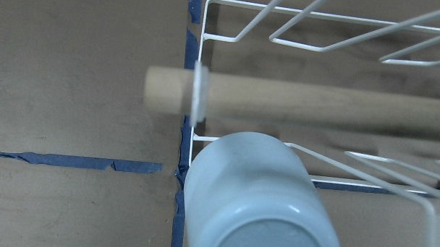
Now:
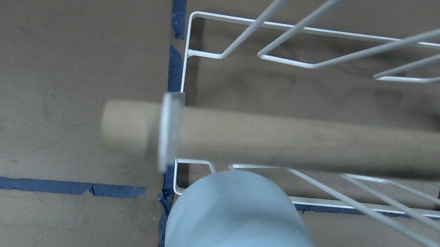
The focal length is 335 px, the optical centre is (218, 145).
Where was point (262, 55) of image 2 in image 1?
[273, 39]
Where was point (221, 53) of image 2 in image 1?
[235, 37]
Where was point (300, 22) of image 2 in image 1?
[308, 6]
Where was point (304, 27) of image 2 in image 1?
[311, 11]
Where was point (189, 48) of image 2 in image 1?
[205, 32]
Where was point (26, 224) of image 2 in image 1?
[52, 196]
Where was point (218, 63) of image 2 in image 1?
[232, 46]
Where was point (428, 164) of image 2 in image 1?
[416, 122]
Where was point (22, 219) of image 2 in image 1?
[48, 191]
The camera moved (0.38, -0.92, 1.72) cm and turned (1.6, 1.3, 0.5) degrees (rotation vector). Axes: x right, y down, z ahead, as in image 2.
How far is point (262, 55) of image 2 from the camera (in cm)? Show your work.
In image 1: (273, 39)
Lens distortion: small
Without the rotation = (273, 39) rotated by (-1.6, -1.3, -0.5) degrees = (264, 49)
Disparity in y = 49 − 55 = -6 px, too small to triangulate
Estimated depth ≈ 24.5 cm
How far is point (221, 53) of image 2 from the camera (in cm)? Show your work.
In image 1: (235, 37)
Lens distortion: small
Without the rotation = (235, 37) rotated by (-1.6, -1.3, -0.5) degrees = (226, 47)
Disparity in y = 47 − 53 = -6 px, too small to triangulate
Estimated depth ≈ 24.3 cm
